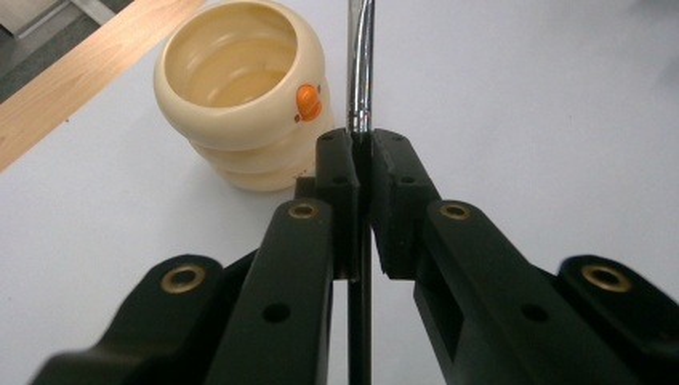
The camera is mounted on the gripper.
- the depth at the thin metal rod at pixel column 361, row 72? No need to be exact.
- Its depth is about 12 cm.
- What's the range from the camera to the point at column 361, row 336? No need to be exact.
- Maybe 11 cm.
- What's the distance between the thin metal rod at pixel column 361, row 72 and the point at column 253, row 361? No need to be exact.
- It's about 10 cm.
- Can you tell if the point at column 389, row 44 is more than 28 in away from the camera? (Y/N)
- N
